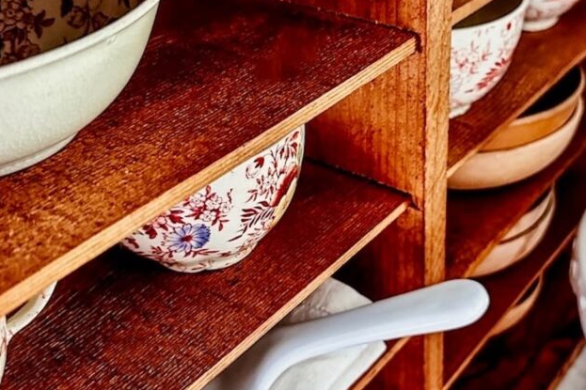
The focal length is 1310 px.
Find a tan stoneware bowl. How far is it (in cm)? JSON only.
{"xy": [515, 159], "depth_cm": 114.7}
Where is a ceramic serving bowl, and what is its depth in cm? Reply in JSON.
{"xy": [225, 213], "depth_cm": 83.5}
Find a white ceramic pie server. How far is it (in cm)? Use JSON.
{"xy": [292, 349], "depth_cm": 87.6}
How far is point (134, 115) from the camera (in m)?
0.78
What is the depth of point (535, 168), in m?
1.17
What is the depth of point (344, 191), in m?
0.94
